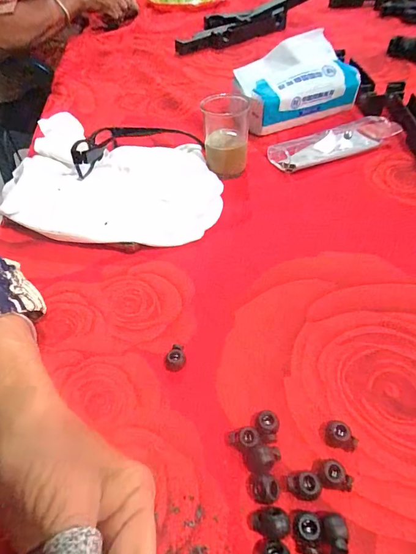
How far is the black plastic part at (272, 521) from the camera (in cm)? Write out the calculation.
Edge pixels: (249, 522), (290, 522)
Physical span ≈ 2.2 cm
Span in pixels = 290 - 249 = 41 px
Focal length ≈ 350 px
Distance from the camera = focal length × physical span / span in pixels = 350 × 2.2 / 41 = 18.8 cm
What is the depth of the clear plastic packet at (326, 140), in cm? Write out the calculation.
Edge pixels: (271, 163), (397, 124)
Physical span ≈ 16.4 cm
Span in pixels = √((397 - 271)² + (163 - 124)²) = 132 px
Distance from the camera = focal length × physical span / span in pixels = 350 × 16.4 / 132 = 43.5 cm
